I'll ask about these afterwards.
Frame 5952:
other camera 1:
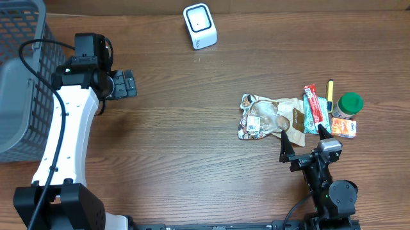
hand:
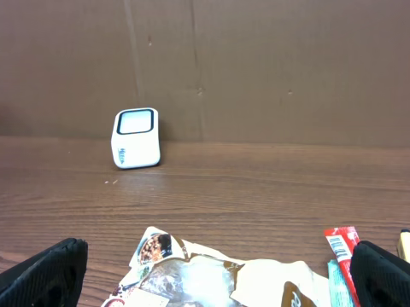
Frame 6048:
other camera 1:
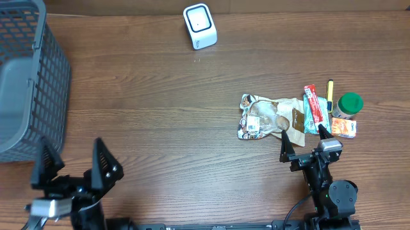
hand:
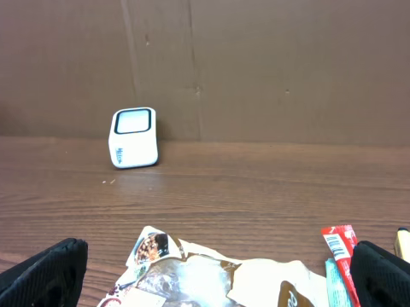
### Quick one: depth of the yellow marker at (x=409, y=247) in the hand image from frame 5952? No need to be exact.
around 29 cm

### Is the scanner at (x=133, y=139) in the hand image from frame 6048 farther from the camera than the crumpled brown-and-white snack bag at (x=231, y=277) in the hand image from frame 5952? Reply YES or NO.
YES

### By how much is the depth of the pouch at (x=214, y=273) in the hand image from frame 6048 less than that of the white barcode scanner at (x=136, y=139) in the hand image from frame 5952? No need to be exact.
26 cm

